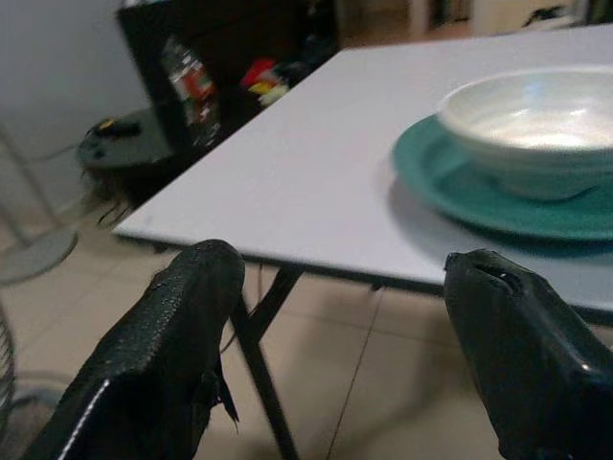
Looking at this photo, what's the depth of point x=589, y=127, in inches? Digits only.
11.8
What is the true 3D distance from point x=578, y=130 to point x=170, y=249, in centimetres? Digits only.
35.1
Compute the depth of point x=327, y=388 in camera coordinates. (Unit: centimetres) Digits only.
90.1
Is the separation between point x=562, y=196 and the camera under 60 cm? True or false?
True
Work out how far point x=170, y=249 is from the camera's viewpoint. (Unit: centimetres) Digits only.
35.2
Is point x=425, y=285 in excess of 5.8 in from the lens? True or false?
True
